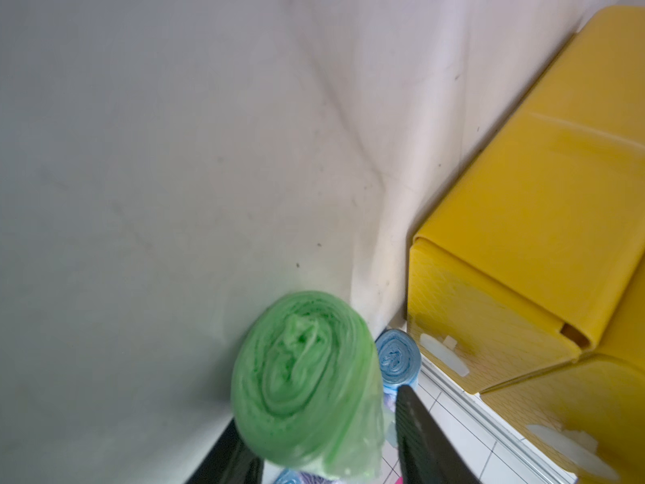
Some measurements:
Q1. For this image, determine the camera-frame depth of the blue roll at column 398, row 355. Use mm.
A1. Roughly 191 millimetres.

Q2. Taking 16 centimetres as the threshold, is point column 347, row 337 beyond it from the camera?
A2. nope

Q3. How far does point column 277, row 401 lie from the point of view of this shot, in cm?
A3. I'd say 7 centimetres.

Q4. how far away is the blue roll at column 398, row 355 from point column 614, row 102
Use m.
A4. Roughly 0.18 metres in a straight line.

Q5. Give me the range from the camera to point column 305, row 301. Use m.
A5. Depth: 0.08 metres.

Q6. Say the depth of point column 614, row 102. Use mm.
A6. Maybe 134 millimetres.

